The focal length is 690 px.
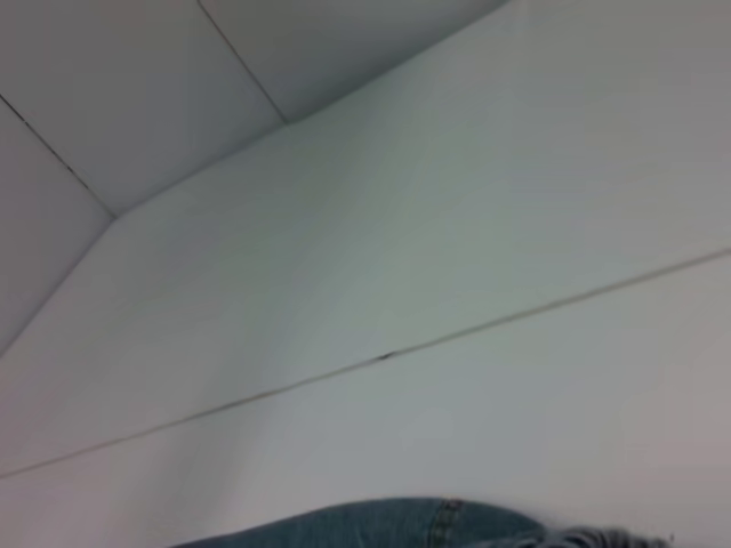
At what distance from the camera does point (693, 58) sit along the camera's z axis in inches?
20.31

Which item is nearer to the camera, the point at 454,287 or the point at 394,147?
the point at 454,287

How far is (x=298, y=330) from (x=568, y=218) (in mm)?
224

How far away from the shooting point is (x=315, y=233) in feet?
2.216

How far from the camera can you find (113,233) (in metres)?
1.148

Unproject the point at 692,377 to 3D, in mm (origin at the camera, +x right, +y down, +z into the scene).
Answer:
(143, 45, 311)

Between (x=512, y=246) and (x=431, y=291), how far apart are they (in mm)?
64

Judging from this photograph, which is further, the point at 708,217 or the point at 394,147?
the point at 394,147

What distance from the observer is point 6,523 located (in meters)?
0.589

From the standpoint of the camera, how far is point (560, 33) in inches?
27.46

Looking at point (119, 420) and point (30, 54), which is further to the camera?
point (30, 54)

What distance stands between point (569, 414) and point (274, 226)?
0.482 m

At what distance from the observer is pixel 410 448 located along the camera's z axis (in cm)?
37.9

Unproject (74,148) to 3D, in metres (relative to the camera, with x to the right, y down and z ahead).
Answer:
(-0.479, -0.205, 1.126)

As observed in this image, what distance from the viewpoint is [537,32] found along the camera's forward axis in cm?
73.6

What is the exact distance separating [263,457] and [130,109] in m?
0.775

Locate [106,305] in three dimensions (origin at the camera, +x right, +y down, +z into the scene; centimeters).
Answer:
(-33.5, 3.7, 88.0)

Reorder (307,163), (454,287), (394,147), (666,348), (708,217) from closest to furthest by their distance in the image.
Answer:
(666,348) < (708,217) < (454,287) < (394,147) < (307,163)

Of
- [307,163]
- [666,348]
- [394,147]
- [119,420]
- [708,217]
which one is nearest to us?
[666,348]

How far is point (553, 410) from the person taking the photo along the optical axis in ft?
1.123

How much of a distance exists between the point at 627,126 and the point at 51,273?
0.898 metres

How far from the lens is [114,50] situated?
3.289 ft

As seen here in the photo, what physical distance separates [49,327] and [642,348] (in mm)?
840
